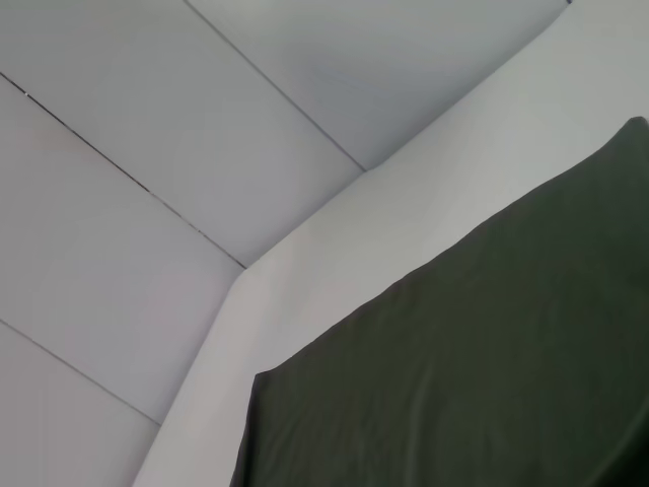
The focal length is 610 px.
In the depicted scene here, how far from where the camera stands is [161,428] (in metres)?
1.00

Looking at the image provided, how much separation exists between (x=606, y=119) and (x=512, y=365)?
26.5cm

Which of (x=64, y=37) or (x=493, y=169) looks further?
(x=64, y=37)

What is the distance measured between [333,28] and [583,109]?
0.42 meters

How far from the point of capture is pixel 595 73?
63.8 cm

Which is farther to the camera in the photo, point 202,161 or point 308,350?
point 202,161

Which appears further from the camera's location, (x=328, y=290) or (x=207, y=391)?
(x=207, y=391)

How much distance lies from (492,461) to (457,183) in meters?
0.40

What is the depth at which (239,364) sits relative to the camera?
2.988 feet

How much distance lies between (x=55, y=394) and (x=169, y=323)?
9.75 inches

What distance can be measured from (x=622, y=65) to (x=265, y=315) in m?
0.60

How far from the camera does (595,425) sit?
1.139 ft

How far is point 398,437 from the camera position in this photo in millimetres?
483

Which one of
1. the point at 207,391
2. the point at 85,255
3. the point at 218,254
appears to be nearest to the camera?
the point at 207,391

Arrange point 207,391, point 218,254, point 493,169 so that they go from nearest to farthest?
1. point 493,169
2. point 207,391
3. point 218,254

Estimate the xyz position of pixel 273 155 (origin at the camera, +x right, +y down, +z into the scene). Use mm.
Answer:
(-100, -161, 1083)

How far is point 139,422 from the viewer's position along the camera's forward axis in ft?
3.37

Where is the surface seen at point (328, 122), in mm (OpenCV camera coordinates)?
(-3, -204, 1007)

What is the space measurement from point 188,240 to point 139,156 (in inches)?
7.76

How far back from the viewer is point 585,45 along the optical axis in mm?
706

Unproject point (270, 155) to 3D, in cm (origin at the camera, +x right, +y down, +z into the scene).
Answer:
(-10.6, -16.1, 108.5)

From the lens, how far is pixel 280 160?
42.78 inches

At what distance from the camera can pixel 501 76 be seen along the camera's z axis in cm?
85.2
